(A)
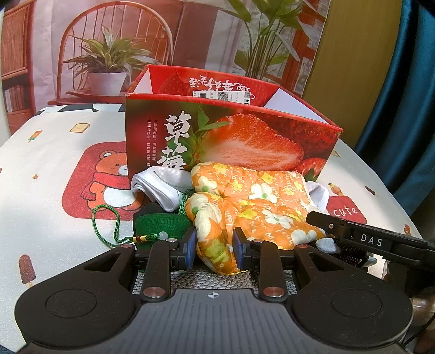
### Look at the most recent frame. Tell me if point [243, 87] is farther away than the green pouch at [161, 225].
yes

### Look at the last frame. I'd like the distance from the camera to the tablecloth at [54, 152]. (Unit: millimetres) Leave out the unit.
284

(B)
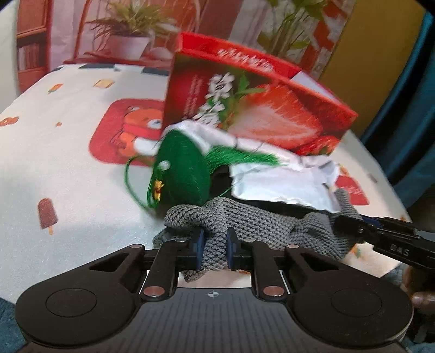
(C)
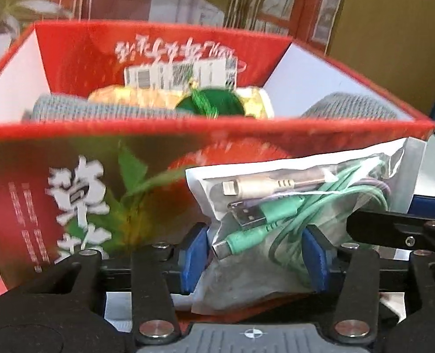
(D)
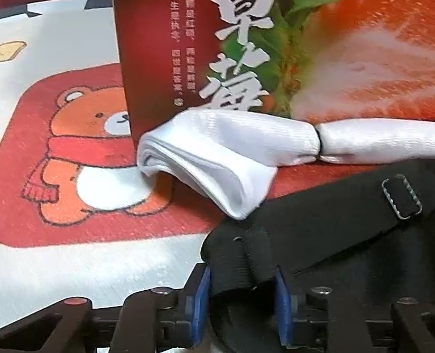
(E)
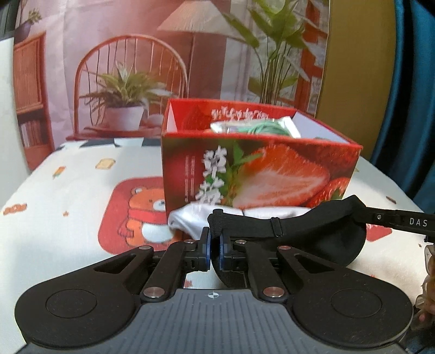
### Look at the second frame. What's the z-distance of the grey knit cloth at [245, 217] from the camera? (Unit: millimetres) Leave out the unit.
161

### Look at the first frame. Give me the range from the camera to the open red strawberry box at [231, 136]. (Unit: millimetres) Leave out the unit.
240

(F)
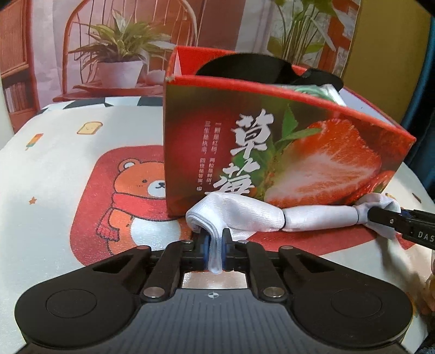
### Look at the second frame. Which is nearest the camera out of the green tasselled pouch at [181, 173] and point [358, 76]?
green tasselled pouch at [181, 173]

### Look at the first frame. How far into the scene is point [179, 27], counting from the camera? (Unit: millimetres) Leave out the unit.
490

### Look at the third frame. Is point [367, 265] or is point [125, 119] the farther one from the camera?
point [125, 119]

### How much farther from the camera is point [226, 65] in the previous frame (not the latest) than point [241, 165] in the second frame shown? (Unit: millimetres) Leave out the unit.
336

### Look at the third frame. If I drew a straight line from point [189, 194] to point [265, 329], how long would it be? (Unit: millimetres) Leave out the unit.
110

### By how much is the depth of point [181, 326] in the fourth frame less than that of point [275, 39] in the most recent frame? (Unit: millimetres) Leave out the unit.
374

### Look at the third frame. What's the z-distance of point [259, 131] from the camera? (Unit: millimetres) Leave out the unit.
158

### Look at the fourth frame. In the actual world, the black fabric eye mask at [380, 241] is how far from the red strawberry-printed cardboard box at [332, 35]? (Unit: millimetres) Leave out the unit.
105

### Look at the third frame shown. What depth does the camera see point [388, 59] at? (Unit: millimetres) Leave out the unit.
646

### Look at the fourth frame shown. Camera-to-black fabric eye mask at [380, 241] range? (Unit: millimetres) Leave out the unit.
171

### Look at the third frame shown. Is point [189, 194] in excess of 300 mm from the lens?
no

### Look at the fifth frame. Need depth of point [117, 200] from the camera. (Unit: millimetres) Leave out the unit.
306

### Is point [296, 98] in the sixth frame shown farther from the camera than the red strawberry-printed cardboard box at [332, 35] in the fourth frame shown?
no

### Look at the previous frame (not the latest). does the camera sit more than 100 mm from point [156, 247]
yes

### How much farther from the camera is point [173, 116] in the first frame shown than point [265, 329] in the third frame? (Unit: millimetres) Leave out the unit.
148

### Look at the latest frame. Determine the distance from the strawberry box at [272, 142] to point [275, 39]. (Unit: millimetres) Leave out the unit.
528

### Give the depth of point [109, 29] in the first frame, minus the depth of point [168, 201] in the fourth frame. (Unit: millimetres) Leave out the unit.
227

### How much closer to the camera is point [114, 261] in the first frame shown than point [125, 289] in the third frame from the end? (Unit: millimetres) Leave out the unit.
93

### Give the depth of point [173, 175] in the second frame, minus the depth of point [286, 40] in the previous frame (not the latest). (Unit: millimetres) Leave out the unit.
-384

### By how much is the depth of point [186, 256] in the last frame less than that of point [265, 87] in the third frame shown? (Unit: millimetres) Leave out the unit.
304

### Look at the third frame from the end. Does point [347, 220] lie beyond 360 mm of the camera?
no

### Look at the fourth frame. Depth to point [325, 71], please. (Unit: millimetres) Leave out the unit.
203

